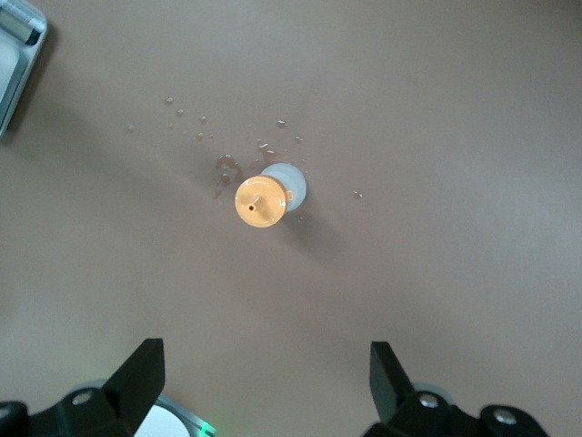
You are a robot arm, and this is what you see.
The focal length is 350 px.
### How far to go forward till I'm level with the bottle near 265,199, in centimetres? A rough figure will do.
The bottle near 265,199 lies ahead of the gripper tips, along the gripper axis, by 20 cm.

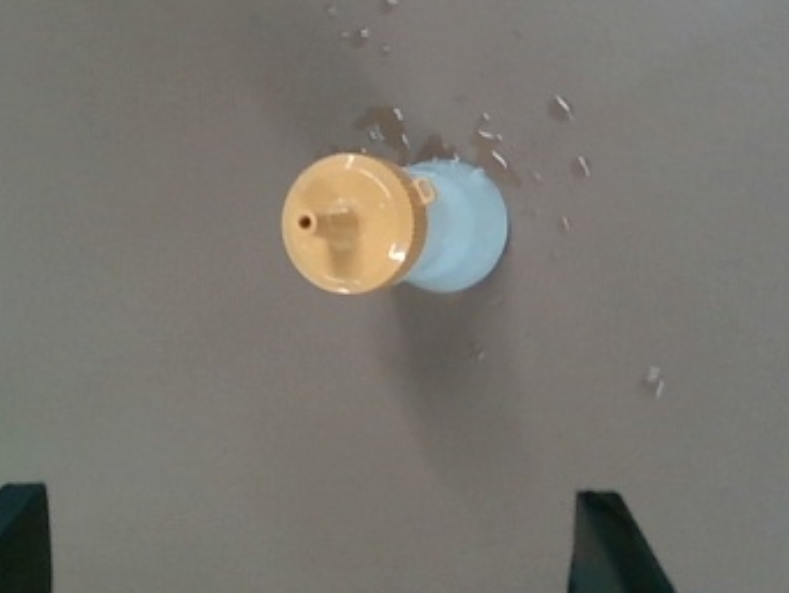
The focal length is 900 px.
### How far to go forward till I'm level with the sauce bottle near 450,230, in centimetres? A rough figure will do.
The sauce bottle near 450,230 lies ahead of the gripper tips, along the gripper axis, by 19 cm.

